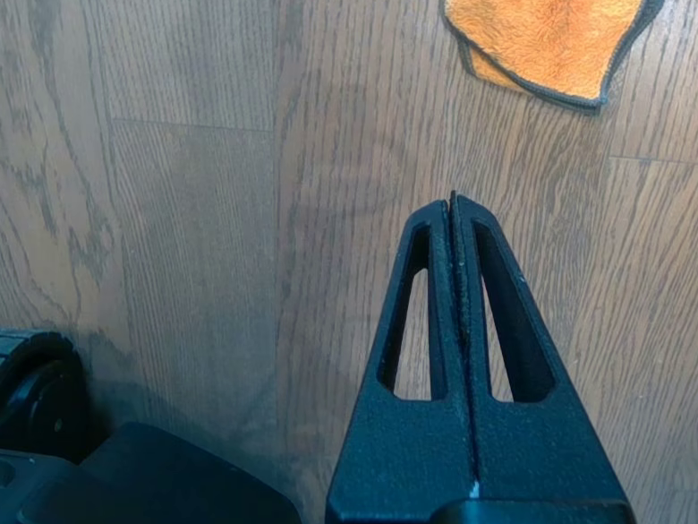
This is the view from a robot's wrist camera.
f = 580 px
<question>Could you work out the distance between pixel 282,73 and the cloth @ 552,1 in cm? Roughly is fine. Write numbers in words.</question>
<answer>twenty centimetres</answer>
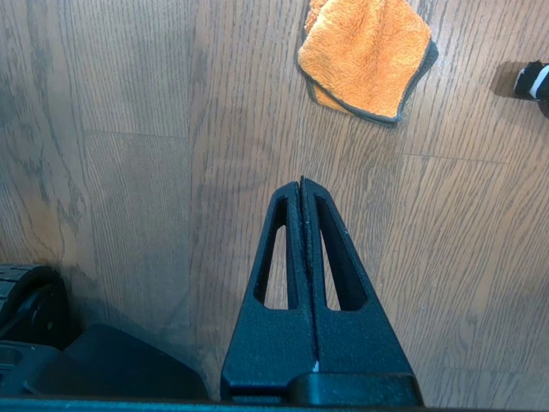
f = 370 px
<question>Could you work out the distance between pixel 162,132 and pixel 229,62 in cm? Roughly is fine. Write numbers in words.</question>
<answer>eleven centimetres</answer>
